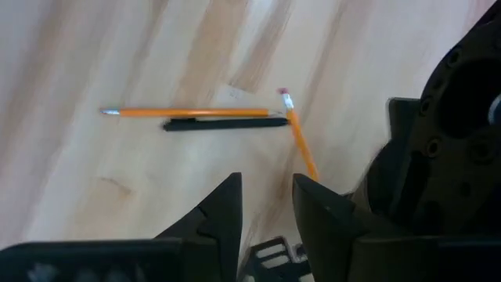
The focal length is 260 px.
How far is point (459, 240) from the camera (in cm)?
3.8
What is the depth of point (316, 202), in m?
0.081
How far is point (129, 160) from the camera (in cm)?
26.9
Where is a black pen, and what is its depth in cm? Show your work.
Pixel: (223, 123)
Edge pixels: (163, 125), (287, 123)
Apparent span = √((287 − 163)² + (125 − 123)²) = 124 px
Physical span ≈ 13.4 cm
Depth = focal length × physical span / apparent span = 260 × 13.4 / 124 = 28.1 cm
